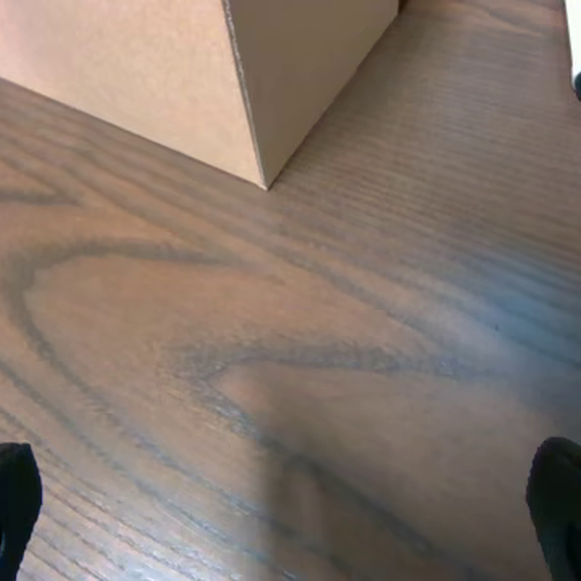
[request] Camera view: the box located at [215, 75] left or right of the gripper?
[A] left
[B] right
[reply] A
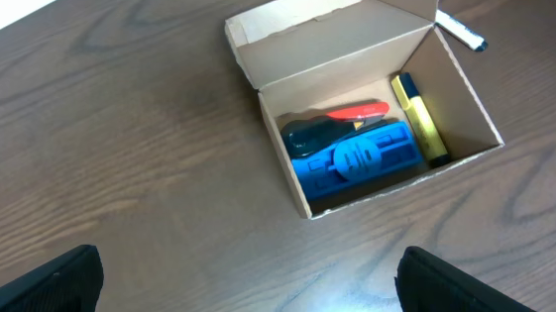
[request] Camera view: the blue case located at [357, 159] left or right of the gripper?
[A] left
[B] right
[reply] B
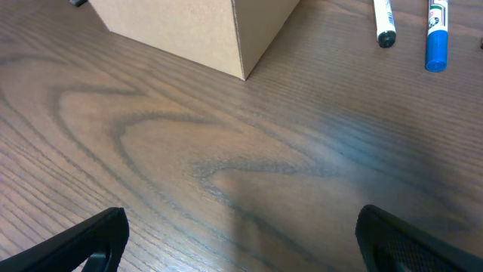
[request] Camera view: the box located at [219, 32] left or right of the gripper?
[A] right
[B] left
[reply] B
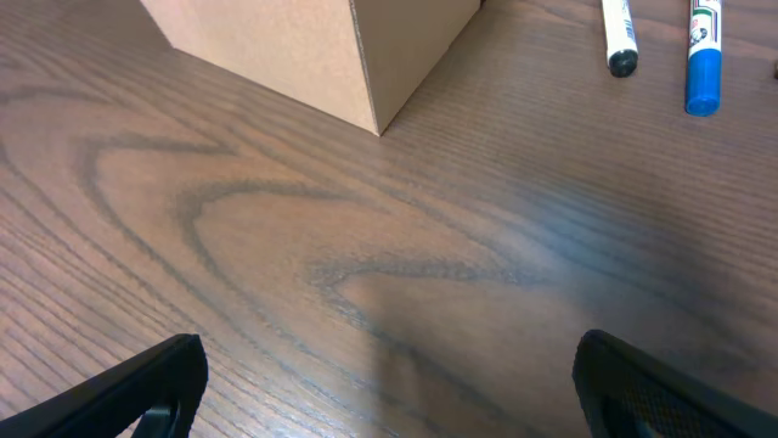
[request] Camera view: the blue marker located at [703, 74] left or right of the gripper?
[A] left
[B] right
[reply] B
